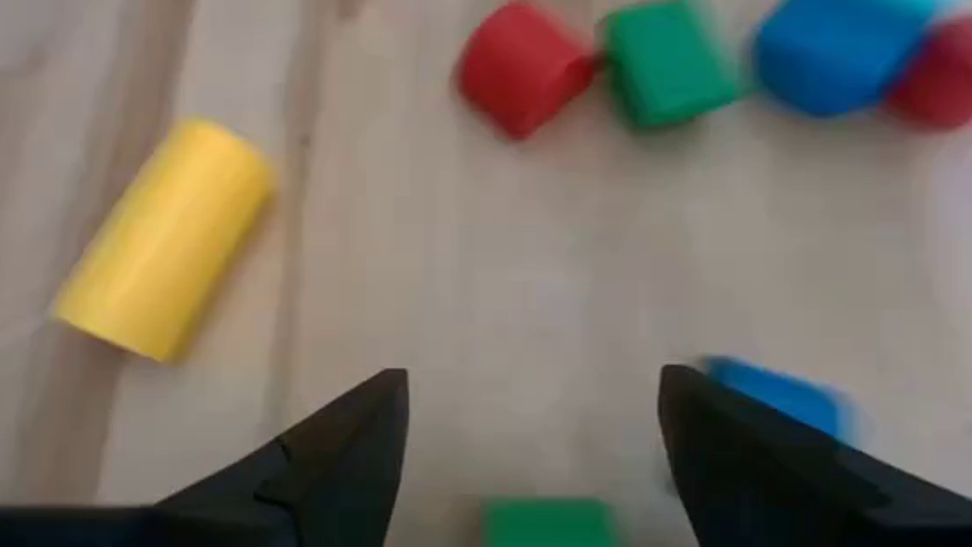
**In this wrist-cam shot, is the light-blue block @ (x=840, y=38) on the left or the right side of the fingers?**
right

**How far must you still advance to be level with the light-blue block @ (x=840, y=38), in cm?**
8.6 centimeters

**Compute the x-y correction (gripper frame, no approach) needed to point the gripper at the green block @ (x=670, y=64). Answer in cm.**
right: 4.3 centimeters, then up: 5.9 centimeters

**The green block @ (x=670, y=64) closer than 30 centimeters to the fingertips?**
yes

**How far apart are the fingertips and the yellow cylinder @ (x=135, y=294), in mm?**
104 millimeters

